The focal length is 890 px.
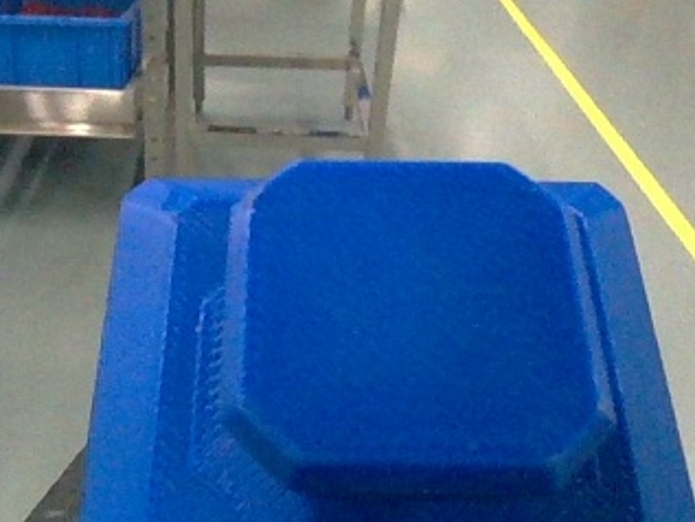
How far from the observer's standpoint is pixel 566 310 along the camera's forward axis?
6.5 cm

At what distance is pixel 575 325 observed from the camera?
2.54 inches

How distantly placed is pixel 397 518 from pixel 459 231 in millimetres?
22

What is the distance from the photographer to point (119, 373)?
6.7cm

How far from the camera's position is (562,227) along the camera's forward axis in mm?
70

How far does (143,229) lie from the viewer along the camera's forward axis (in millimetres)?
72

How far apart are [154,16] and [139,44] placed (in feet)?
0.403

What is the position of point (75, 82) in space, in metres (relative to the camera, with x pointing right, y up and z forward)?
(-0.586, 0.386, 1.862)

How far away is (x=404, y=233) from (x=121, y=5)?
2313 mm

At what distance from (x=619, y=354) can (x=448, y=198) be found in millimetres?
18

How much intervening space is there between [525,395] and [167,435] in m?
0.026

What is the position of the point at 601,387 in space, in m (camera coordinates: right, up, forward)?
(0.017, -0.009, 0.062)

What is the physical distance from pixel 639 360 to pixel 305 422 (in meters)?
0.030

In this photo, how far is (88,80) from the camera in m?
1.863

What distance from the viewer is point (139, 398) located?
6.6 centimetres

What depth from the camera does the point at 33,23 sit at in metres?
1.783

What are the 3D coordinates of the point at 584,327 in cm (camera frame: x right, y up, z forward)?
(1.7, -0.5, 6.4)

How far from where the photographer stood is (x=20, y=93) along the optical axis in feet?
6.003
